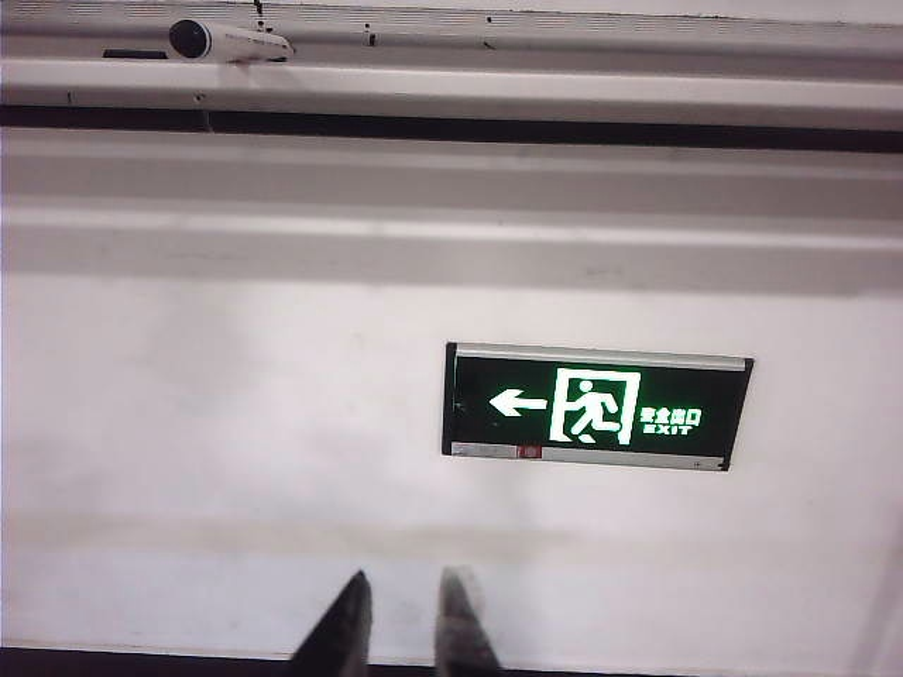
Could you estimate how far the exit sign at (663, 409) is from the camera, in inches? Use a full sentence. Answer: The estimated depth of the exit sign at (663, 409) from the camera is 31.9 in.
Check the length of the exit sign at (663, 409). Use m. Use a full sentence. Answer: In the real world, the longest dimension of the exit sign at (663, 409) is about 0.368 m.
